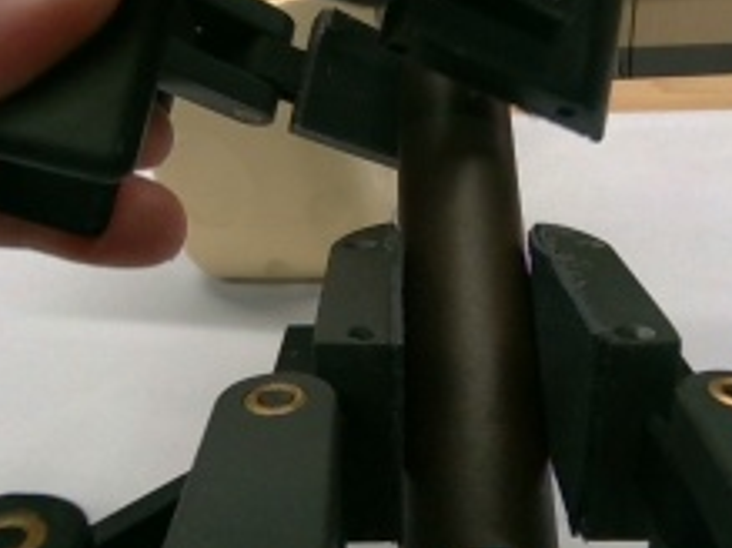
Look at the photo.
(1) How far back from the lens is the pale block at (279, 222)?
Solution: 28 centimeters
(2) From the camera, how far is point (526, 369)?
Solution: 9 centimeters
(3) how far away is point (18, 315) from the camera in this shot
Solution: 32 centimeters
